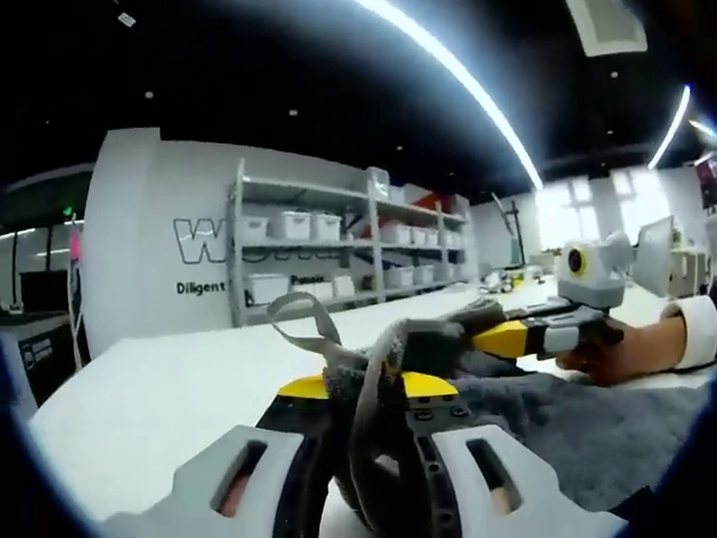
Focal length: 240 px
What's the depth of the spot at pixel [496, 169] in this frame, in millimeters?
3998 mm
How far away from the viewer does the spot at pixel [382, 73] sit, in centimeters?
174.3 cm
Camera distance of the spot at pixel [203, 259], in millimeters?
2039 mm
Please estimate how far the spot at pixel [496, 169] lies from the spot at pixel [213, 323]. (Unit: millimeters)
5344 mm
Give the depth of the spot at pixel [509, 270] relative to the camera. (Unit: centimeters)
173.0 cm
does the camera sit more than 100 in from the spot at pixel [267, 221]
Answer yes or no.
no
